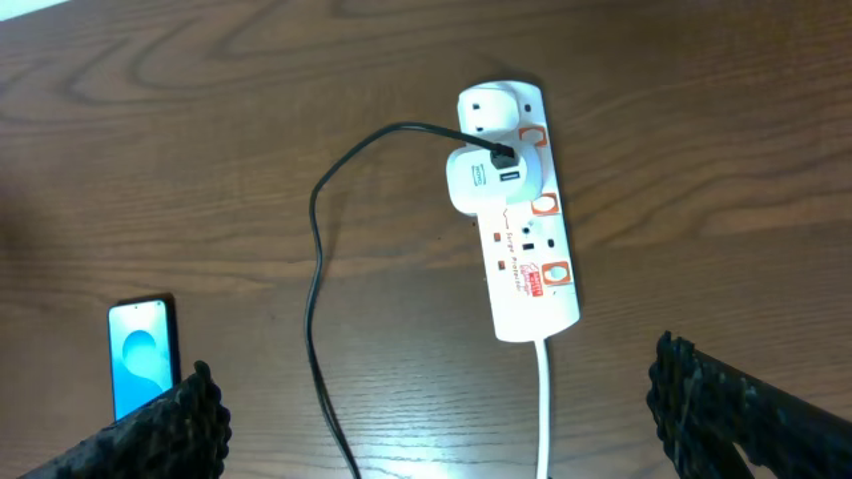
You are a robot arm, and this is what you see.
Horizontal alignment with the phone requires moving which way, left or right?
left
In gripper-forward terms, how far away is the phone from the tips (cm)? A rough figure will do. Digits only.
28
